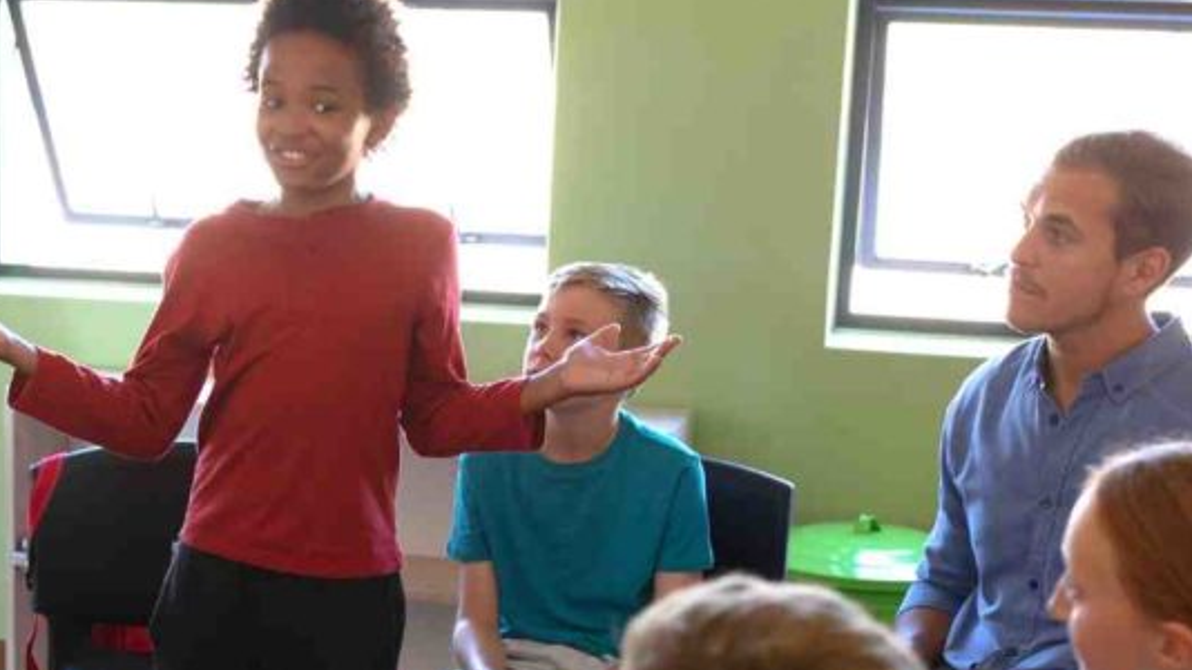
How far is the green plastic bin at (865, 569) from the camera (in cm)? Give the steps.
Edge pixels: (789, 540), (916, 578)
Real size ≈ 22.5 cm
Size in pixels = √((916 - 789)² + (578 - 540)²) = 133 px
Focal length ≈ 2120 px
Distance from the camera = focal length · real size / size in pixels = 2120 · 22.5 / 133 = 358.6 cm
